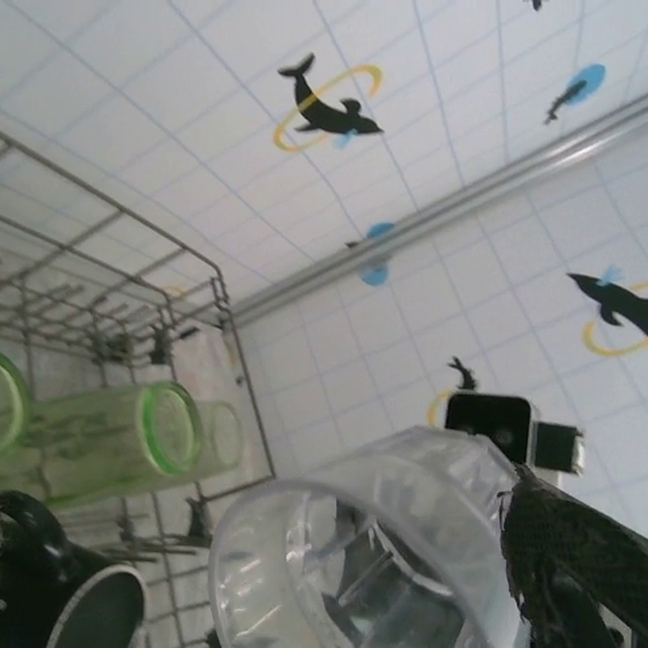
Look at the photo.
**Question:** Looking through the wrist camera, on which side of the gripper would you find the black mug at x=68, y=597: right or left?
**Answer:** left

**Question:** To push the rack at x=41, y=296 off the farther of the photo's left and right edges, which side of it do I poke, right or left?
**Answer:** left

